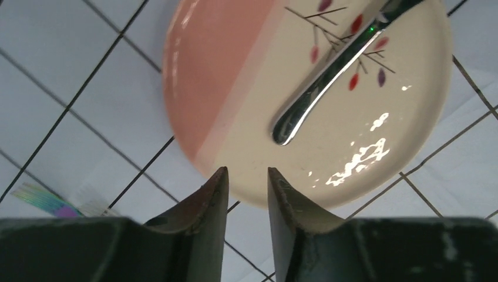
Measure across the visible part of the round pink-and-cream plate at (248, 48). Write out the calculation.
Actual span ≈ 20.8 cm
Edges: (165, 103), (443, 103)
Apparent span = 443 − 165 = 278 px
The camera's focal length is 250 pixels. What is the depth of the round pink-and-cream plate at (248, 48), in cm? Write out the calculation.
Distance from the camera = focal length × actual span ÷ apparent span = 250 × 20.8 ÷ 278 = 18.7 cm
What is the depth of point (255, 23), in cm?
18.1
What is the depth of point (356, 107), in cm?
19.5
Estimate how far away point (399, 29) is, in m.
0.18
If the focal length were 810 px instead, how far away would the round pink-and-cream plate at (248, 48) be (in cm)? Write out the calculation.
Distance from the camera = focal length × actual span ÷ apparent span = 810 × 20.8 ÷ 278 = 60.6 cm
